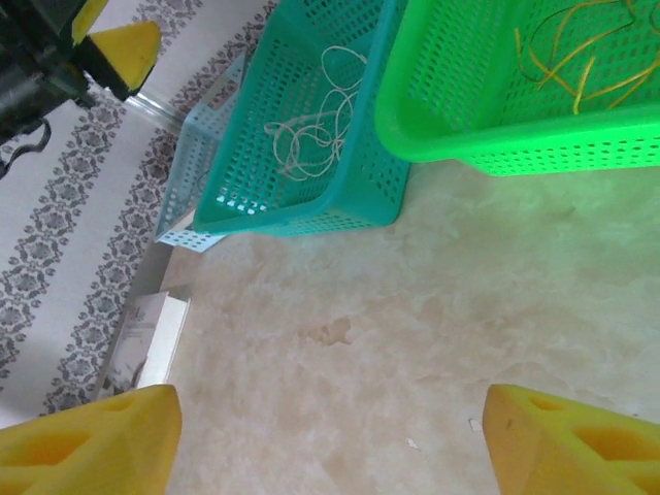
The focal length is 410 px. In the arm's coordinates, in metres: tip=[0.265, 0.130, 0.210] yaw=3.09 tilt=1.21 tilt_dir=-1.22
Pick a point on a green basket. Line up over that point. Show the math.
Green basket: pixel (457, 98)
Going straight down, the gripper lands at: (602, 465)
Error right in the image ≈ -0.005 m
Error up in the image ≈ 0.263 m
Image right, in the arm's axes = (cos(yaw), sin(yaw)) = (cos(3.09), sin(3.09)) = (-0.999, 0.052)
Image up, in the arm's axes = (-sin(yaw), cos(yaw)) = (-0.052, -0.999)
Move = error right · image right + error up · image up = -0.005 · (-0.999, 0.052) + 0.263 · (-0.052, -0.999) = (-0.009, -0.263) m
Target = tip + move = (0.265, 0.130) + (-0.009, -0.263) = (0.256, -0.133) m
Distance to move = √((-0.009)² + (-0.263)²) = 0.263 m
Lined up before the move (within 0.02 m)? 0.263 ≥ 0.02, so no
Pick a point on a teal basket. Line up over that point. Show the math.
Teal basket: pixel (358, 195)
Going straight down, the gripper lands at: (602, 465)
Error right in the image ≈ -0.092 m
Error up in the image ≈ 0.197 m
Image right, in the arm's axes = (cos(yaw), sin(yaw)) = (cos(3.09), sin(3.09)) = (-0.999, 0.052)
Image up, in the arm's axes = (-sin(yaw), cos(yaw)) = (-0.052, -0.999)
Move = error right · image right + error up · image up = -0.092 · (-0.999, 0.052) + 0.197 · (-0.052, -0.999) = (0.082, -0.202) m
Target = tip + move = (0.265, 0.130) + (0.082, -0.202) = (0.347, -0.072) m
Distance to move = √(0.082² + (-0.202)²) = 0.218 m
Lined up before the move (within 0.02 m)? 0.218 ≥ 0.02, so no
